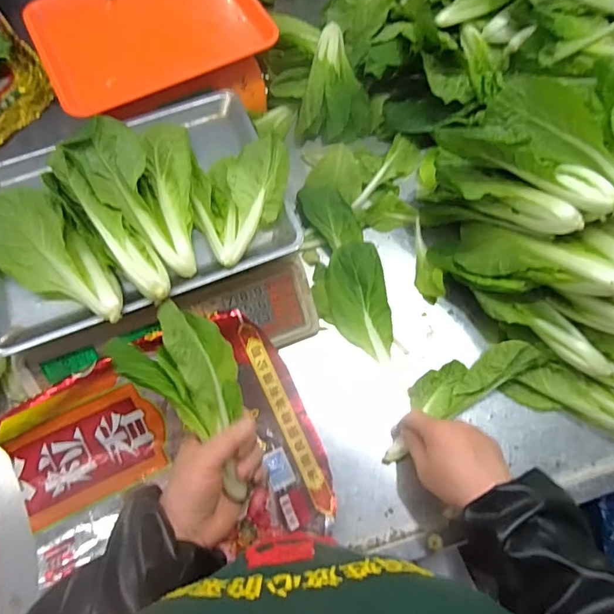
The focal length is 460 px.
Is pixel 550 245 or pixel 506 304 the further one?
pixel 506 304

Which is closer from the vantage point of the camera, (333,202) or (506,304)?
(506,304)

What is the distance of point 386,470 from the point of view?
53.5 centimetres

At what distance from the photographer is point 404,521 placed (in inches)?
20.29

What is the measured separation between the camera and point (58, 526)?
501 mm

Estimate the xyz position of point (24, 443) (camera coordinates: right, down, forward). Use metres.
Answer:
(-0.307, 0.146, 0.501)

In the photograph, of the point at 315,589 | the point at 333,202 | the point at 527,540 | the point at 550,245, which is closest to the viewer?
the point at 315,589

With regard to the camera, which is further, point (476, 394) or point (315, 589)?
point (476, 394)

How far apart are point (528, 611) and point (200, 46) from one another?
68.9 cm

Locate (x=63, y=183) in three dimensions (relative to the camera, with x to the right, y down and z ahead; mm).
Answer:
(-254, -130, 463)

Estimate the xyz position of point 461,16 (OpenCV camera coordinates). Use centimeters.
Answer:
(21.2, -40.2, 62.2)

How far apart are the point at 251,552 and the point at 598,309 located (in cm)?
43.2

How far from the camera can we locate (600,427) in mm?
548

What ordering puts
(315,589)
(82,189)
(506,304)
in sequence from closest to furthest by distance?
(315,589) → (82,189) → (506,304)

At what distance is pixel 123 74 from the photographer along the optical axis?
57.0 centimetres

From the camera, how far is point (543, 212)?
48.9cm

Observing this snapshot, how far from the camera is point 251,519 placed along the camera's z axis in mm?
507

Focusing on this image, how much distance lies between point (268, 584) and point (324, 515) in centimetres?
21.1

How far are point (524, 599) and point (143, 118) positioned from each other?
23.65 inches

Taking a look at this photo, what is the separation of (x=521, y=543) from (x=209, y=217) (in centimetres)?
41.1

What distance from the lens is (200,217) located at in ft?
1.662

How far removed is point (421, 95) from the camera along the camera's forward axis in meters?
0.638

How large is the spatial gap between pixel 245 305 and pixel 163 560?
26.2 cm
